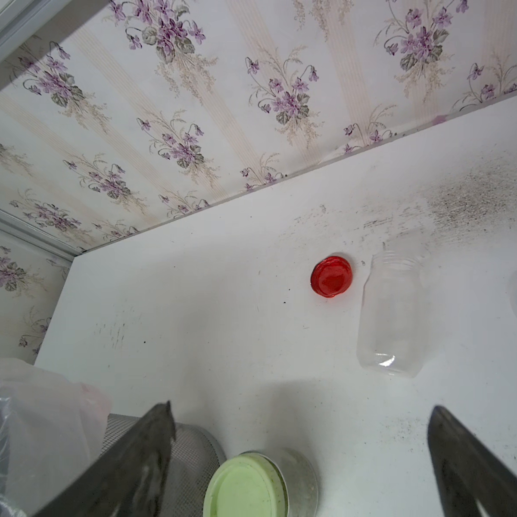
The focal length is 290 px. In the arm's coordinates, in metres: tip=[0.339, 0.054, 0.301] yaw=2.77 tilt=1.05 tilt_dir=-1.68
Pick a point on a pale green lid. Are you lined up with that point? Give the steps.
Pale green lid: pixel (246, 489)
Spot straight below the gripper: (406, 435)
Error right in the image ≈ -0.141 m
Error up in the image ≈ -0.044 m
Image right, in the arm's axes = (cos(yaw), sin(yaw)) = (cos(2.77), sin(2.77)) = (-0.932, 0.363)
Image up, in the arm's axes = (-sin(yaw), cos(yaw)) = (-0.363, -0.932)
Move = error right * image right + error up * image up = -0.141 * (-0.932, 0.363) + (-0.044) * (-0.363, -0.932) = (0.147, -0.010) m
New position = tip + move = (0.339, 0.054) + (0.147, -0.010) = (0.486, 0.044) m
Length of the move = sqrt(0.147^2 + (-0.010)^2) = 0.147 m
Lined up (within 0.02 m)? 0.147 >= 0.02, so no
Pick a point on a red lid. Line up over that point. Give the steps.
Red lid: pixel (332, 272)
Spot straight below the gripper: (406, 435)
Error right in the image ≈ -0.073 m
Error up in the image ≈ 0.203 m
Image right, in the arm's axes = (cos(yaw), sin(yaw)) = (cos(2.77), sin(2.77)) = (-0.932, 0.363)
Image up, in the arm's axes = (-sin(yaw), cos(yaw)) = (-0.363, -0.932)
Move = error right * image right + error up * image up = -0.073 * (-0.932, 0.363) + 0.203 * (-0.363, -0.932) = (-0.006, -0.216) m
New position = tip + move = (0.339, 0.054) + (-0.006, -0.216) = (0.333, -0.162) m
Length of the move = sqrt((-0.006)^2 + (-0.216)^2) = 0.216 m
Lined up already (within 0.02 m)? 0.216 >= 0.02, so no
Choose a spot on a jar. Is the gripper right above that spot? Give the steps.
Jar: pixel (390, 350)
Spot straight below the gripper: (406, 435)
Error right in the image ≈ -0.004 m
Error up in the image ≈ 0.085 m
Image right, in the arm's axes = (cos(yaw), sin(yaw)) = (cos(2.77), sin(2.77)) = (-0.932, 0.363)
Image up, in the arm's axes = (-sin(yaw), cos(yaw)) = (-0.363, -0.932)
Move = error right * image right + error up * image up = -0.004 * (-0.932, 0.363) + 0.085 * (-0.363, -0.932) = (-0.027, -0.081) m
New position = tip + move = (0.339, 0.054) + (-0.027, -0.081) = (0.312, -0.027) m
Length of the move = sqrt((-0.027)^2 + (-0.081)^2) = 0.085 m
Lined up (within 0.02 m)? 0.085 >= 0.02, so no
